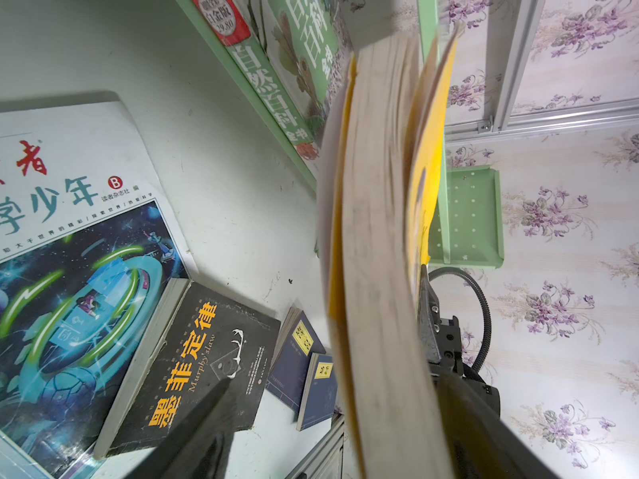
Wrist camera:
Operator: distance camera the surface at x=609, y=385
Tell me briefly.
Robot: 52 centimeters.
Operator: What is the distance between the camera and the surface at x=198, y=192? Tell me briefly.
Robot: Estimated at 34 centimeters.
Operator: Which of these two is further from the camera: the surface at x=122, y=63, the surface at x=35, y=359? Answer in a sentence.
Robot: I think the surface at x=122, y=63.
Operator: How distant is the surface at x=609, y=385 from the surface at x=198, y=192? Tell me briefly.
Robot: About 84 centimeters apart.
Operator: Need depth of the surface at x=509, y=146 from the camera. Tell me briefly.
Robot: Roughly 65 centimeters.
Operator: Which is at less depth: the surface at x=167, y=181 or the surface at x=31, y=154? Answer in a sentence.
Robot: The surface at x=31, y=154 is in front.
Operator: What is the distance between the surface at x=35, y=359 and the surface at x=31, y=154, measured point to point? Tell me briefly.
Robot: roughly 14 centimeters
